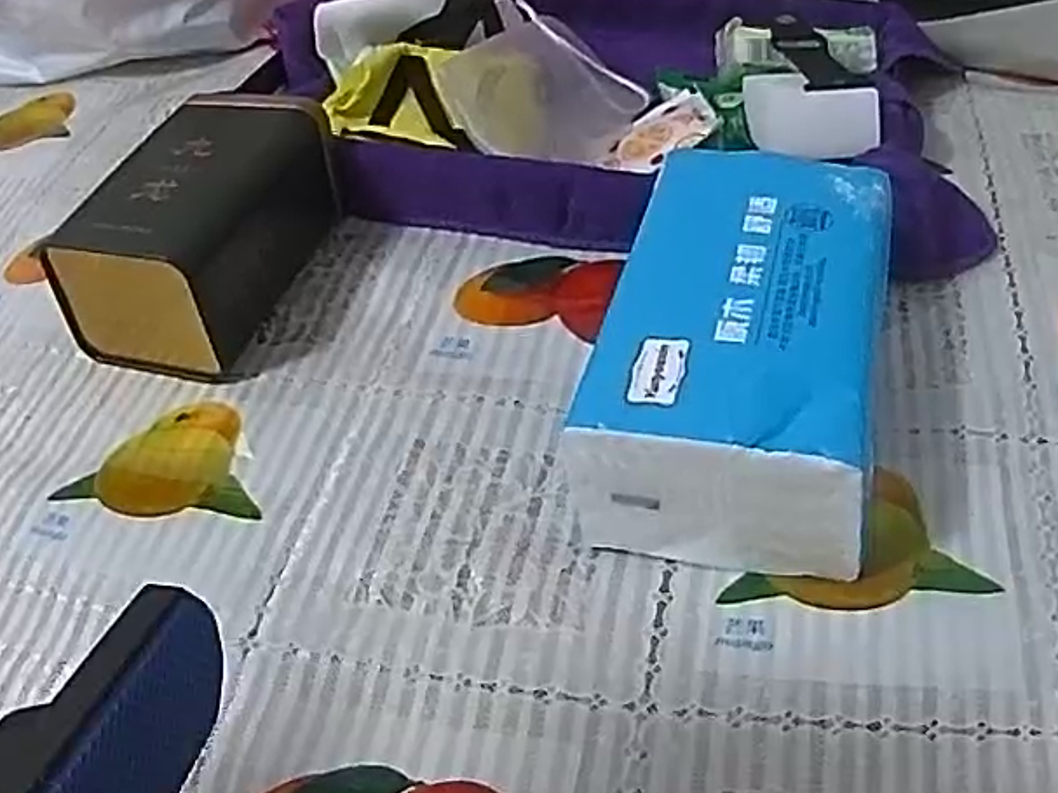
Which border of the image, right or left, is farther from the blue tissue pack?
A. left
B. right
A. left
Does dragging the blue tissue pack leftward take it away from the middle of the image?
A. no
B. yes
A. no
